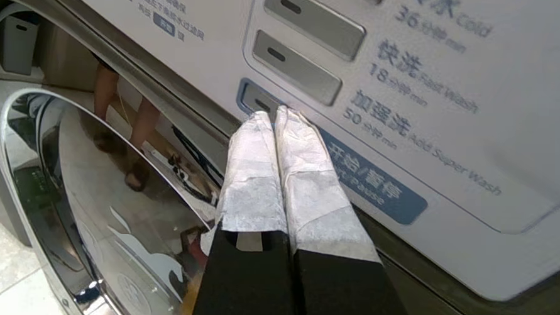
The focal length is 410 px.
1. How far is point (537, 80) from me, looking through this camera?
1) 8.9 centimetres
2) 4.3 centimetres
1
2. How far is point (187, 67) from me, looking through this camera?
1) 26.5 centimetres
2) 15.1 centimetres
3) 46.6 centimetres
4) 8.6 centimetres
2
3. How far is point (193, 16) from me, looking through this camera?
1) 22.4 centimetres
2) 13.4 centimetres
2
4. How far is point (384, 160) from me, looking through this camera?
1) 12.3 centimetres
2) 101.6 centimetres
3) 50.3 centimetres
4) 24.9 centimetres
1
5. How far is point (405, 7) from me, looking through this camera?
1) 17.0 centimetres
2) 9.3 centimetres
2
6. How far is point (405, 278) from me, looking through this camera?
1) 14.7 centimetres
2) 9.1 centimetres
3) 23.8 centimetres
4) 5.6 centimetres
1
